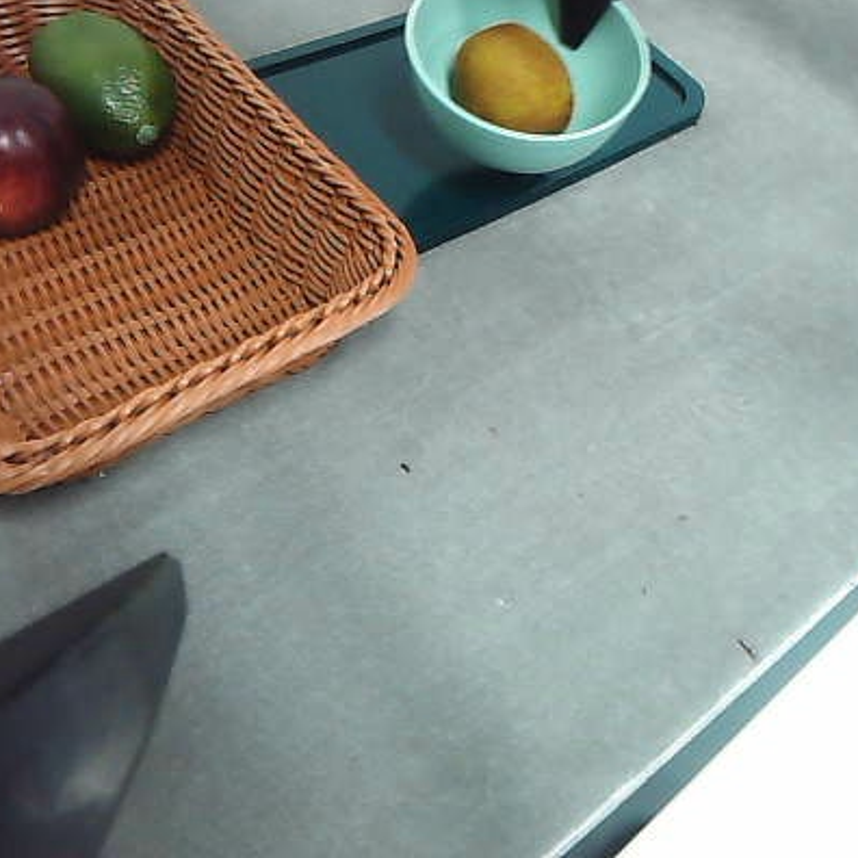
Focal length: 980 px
> What is the full left/right, up/down, forward/back move of the jaws toward the fruit?
Left 21 millimetres, then up 20 millimetres, then forward 420 millimetres.
